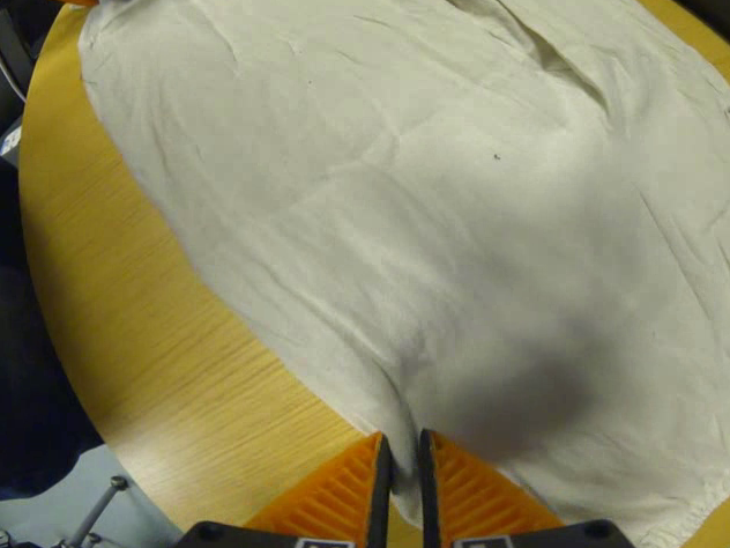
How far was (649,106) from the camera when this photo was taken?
0.142 meters

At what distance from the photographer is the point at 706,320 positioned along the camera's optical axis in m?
0.130

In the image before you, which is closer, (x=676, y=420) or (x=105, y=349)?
(x=676, y=420)

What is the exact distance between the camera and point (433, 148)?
5.82 inches

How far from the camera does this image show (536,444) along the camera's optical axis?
0.437 ft

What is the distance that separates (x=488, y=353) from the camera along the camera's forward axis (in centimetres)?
14.0

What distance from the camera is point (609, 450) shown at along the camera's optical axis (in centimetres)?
12.9

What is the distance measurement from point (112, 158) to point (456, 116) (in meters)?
0.191

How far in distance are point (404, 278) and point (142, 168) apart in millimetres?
152

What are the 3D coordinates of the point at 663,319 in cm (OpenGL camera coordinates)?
(14.1, -2.4, -13.3)

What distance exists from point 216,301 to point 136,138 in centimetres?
11.8

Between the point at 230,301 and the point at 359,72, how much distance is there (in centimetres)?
13.5

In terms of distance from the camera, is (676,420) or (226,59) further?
(226,59)

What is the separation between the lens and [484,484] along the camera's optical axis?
0.279 ft

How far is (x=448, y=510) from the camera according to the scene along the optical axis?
0.246 ft

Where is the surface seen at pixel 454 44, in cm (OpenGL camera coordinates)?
(4.2, 13.5, -15.3)

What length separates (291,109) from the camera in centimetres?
15.5

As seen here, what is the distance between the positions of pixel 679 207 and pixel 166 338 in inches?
10.51

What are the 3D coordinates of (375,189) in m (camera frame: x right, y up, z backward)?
(0.004, 0.039, -0.148)

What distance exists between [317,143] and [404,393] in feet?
0.410
